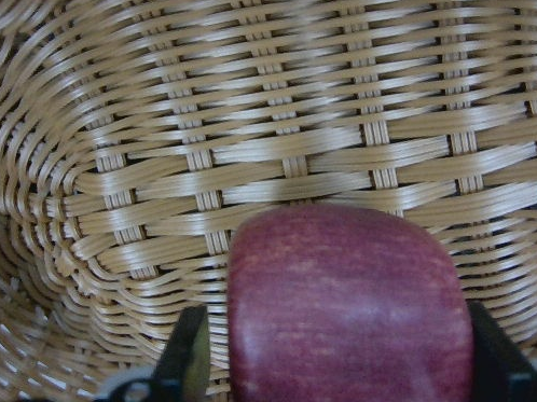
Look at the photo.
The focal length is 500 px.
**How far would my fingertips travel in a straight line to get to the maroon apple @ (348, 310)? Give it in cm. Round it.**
about 4 centimetres

